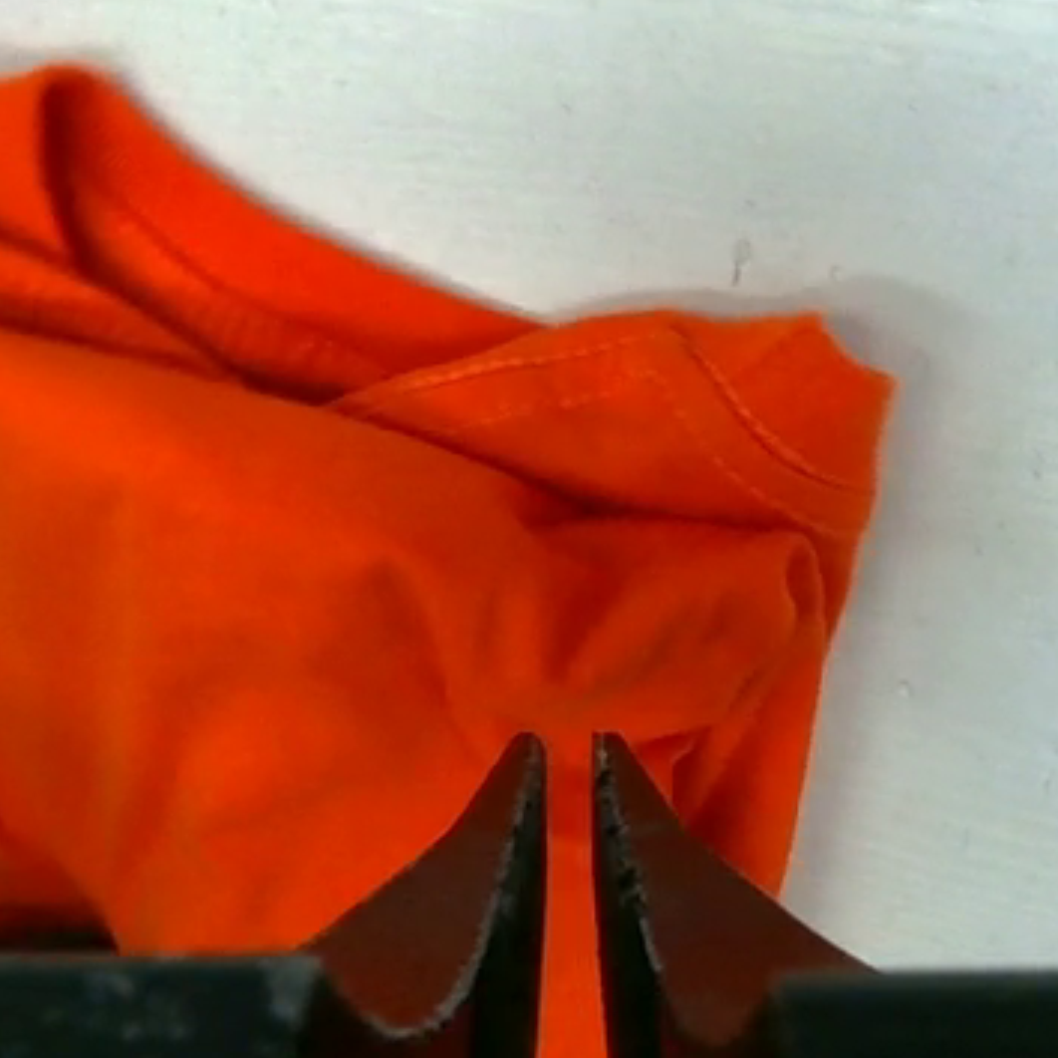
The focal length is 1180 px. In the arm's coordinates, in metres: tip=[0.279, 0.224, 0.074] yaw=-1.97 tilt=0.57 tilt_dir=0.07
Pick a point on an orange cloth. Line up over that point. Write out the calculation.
Orange cloth: at (183, 536)
Going straight down, the gripper lands at: (625, 651)
Gap right in the picture ≈ -0.070 m
Gap up in the picture ≈ 0.013 m
Picture right, in the arm's axes = (cos(yaw), sin(yaw)) = (cos(-1.97), sin(-1.97)) = (-0.389, -0.921)
Picture up, in the arm's axes = (-sin(yaw), cos(yaw)) = (0.921, -0.389)
Move = gap right × picture right + gap up × picture up = -0.070 × (-0.389, -0.921) + 0.013 × (0.921, -0.389) = (0.039, 0.059) m
Target = tip + move = (0.279, 0.224) + (0.039, 0.059) = (0.318, 0.283) m
Length of the move = √(0.039² + 0.059²) = 0.071 m
Already lined up (within 0.02 m)? 0.071 ≥ 0.02, so no
